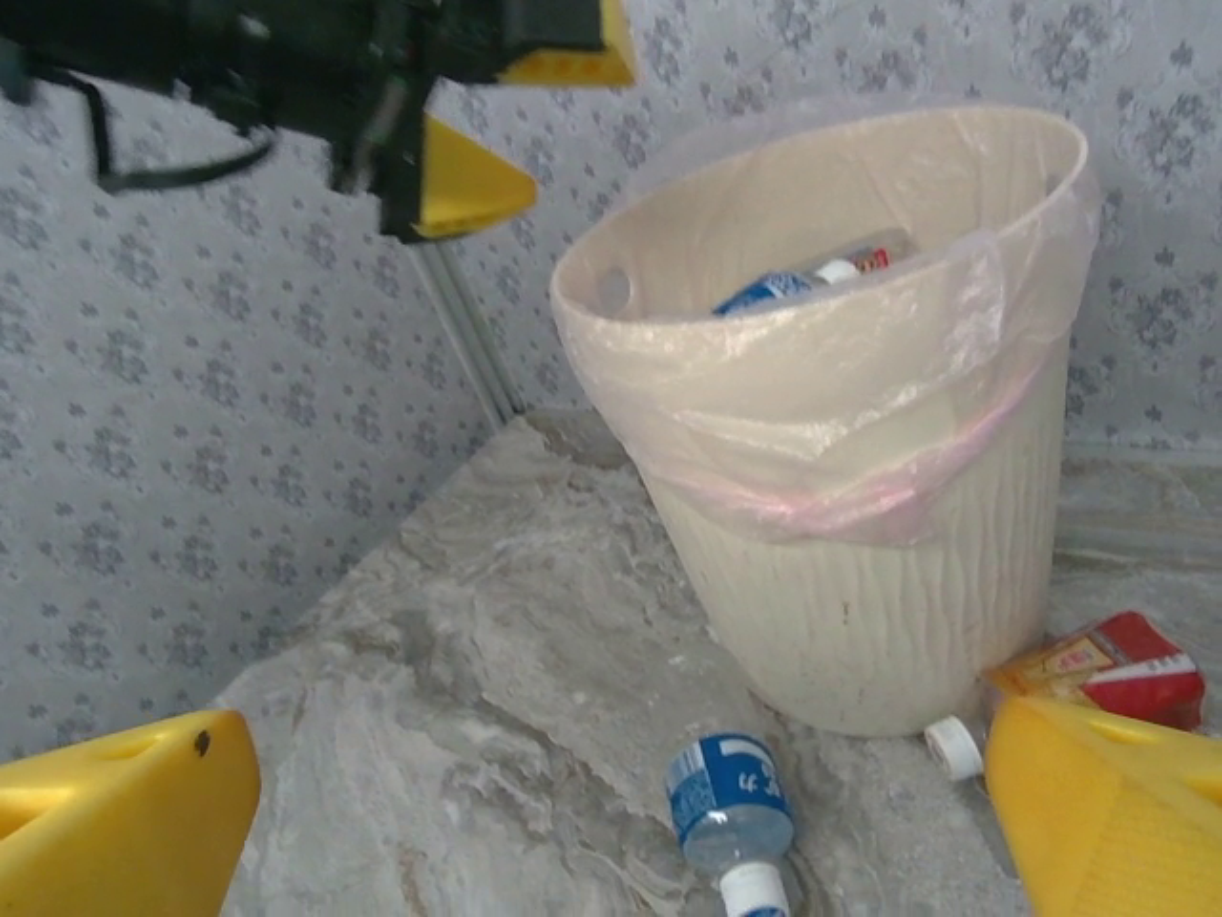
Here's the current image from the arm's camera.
How big is the bin located at (x=846, y=449) along its longest side?
=> 0.368 metres
Find the true width of the bin located at (x=846, y=449).
=> 0.241 metres
In this picture, how far from the camera is the blue label located at (x=722, y=772)?
=> 0.396 metres
need distance the bin located at (x=846, y=449) to the blue label located at (x=722, y=772)
=> 0.198 metres
Tell me how far into the scene the bin located at (x=846, y=449) sits, measured from the camera.
=> 0.302 metres
